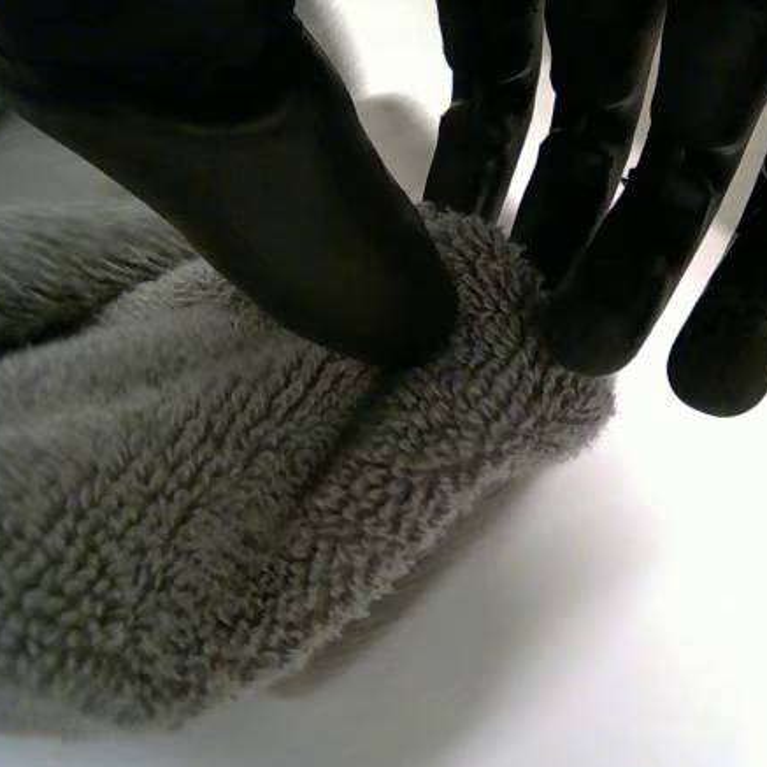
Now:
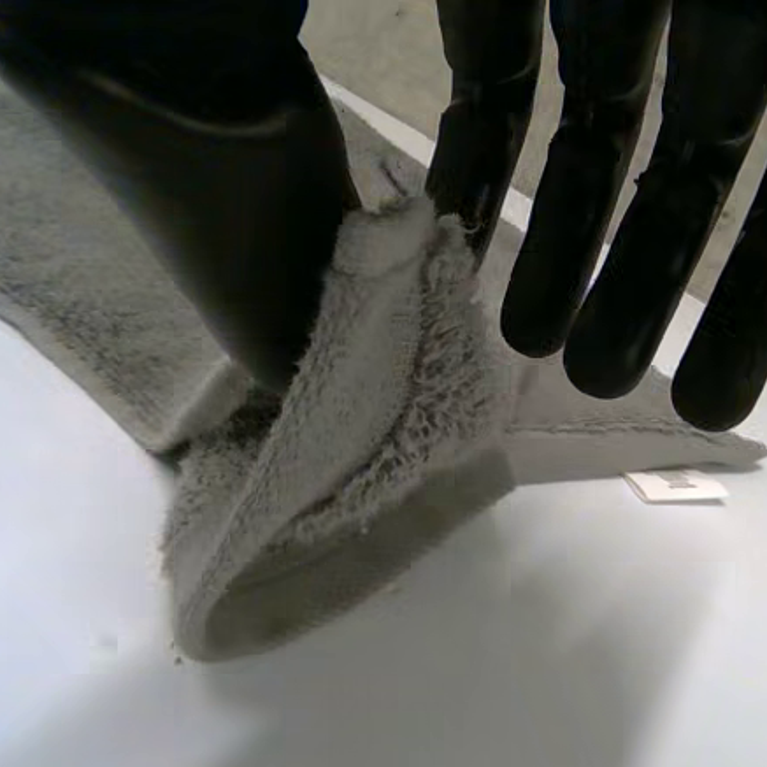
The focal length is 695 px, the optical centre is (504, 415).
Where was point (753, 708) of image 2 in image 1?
out of view
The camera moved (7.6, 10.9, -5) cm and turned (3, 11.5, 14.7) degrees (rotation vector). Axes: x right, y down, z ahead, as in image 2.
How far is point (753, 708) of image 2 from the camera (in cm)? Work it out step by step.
In image 1: out of view, so can't triangulate
Depth by eye ≈ 17.9 cm
